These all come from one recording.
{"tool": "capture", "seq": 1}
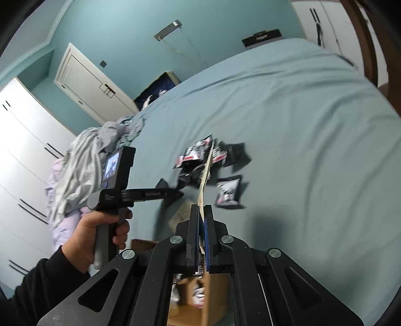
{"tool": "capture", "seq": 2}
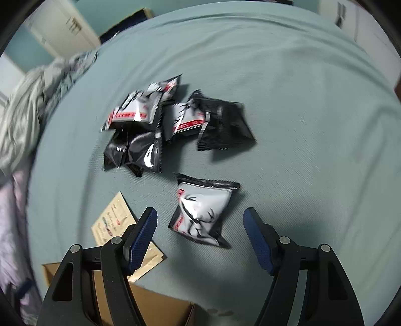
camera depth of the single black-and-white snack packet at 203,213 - 0.122 meters
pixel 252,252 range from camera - 0.121 meters
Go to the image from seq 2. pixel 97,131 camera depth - 0.224 meters
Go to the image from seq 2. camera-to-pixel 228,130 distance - 0.138 meters
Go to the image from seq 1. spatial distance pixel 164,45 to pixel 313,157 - 1.894 meters
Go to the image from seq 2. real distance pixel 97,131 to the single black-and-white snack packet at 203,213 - 0.232 meters
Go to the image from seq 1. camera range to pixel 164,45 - 1.345 meters
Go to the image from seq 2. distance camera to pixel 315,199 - 0.119 meters
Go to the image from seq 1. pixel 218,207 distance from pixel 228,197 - 0.028 meters
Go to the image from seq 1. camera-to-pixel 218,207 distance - 0.300 meters
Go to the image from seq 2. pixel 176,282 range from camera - 0.126 meters
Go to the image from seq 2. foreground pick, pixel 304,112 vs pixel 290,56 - pixel 304,112
